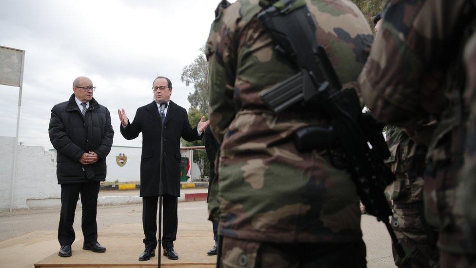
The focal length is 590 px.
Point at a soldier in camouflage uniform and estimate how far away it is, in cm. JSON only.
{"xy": [408, 195], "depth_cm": 392.4}
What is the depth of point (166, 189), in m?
5.53
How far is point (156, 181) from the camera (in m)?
5.51
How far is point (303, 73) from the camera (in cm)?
318.4
